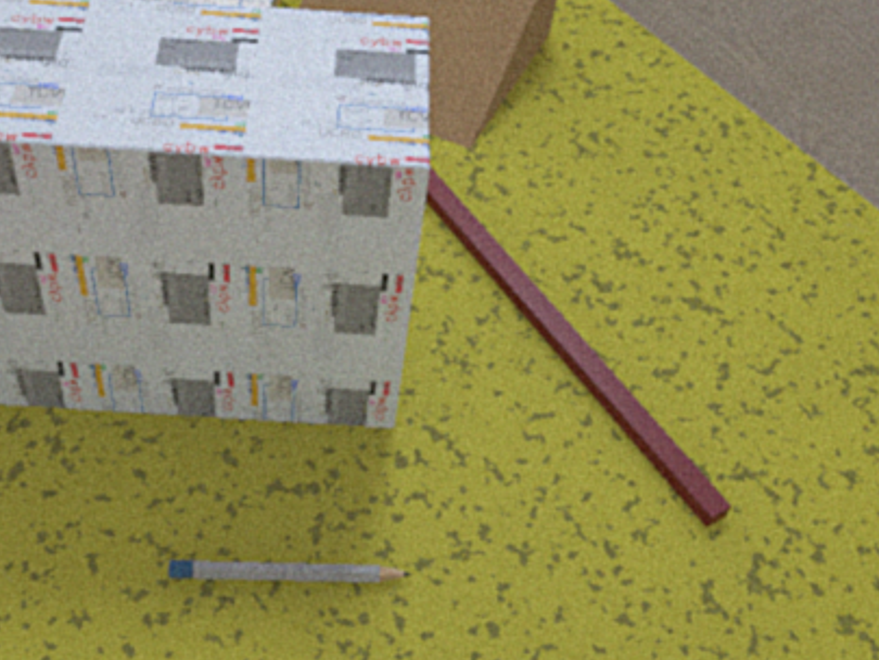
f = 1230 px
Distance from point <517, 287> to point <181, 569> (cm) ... 23.0
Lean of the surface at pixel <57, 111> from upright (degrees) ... 90
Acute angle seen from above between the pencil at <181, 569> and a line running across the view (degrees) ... 3
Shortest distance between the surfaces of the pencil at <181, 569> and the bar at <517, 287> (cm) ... 13.1
